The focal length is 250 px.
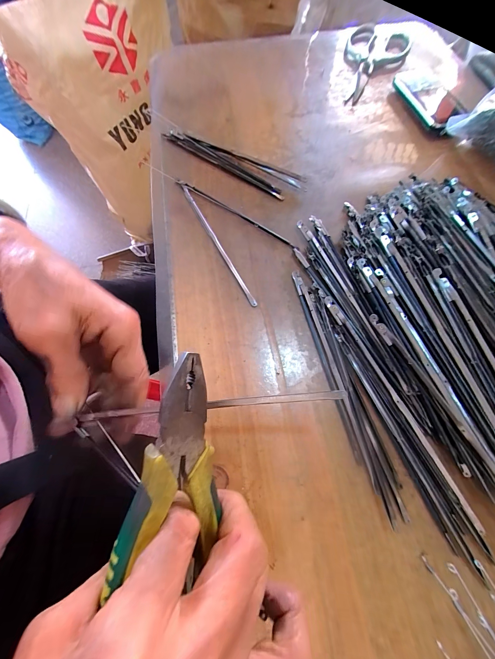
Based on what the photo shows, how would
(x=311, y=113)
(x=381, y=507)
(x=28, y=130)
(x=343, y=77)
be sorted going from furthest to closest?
1. (x=28, y=130)
2. (x=343, y=77)
3. (x=311, y=113)
4. (x=381, y=507)

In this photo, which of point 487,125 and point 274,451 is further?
point 487,125

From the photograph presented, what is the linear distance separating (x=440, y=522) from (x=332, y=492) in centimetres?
7.3

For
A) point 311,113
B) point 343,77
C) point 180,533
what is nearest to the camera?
point 180,533

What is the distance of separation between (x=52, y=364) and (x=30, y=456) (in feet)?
0.450

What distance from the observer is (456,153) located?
333mm

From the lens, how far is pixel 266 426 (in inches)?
7.87

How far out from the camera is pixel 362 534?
0.565ft

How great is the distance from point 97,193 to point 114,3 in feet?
2.581

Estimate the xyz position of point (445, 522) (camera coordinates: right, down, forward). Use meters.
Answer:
(0.135, 0.131, 0.173)

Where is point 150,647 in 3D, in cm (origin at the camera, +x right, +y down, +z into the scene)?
(-3.1, 10.1, 8.0)

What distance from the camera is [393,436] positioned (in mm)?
193

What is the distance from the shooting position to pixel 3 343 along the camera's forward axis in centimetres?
26.7

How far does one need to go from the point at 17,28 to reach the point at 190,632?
83.6 centimetres

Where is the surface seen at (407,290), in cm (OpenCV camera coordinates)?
(13.0, -3.2, 20.6)

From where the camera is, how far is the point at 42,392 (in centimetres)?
28.1

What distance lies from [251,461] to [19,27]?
31.50 inches

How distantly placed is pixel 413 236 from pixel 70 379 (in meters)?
0.287

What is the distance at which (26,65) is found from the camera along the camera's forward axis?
0.503m

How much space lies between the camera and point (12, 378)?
246mm

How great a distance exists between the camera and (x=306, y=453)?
0.193 metres

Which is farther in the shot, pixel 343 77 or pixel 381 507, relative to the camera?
pixel 343 77

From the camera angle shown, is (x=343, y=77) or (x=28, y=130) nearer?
(x=343, y=77)
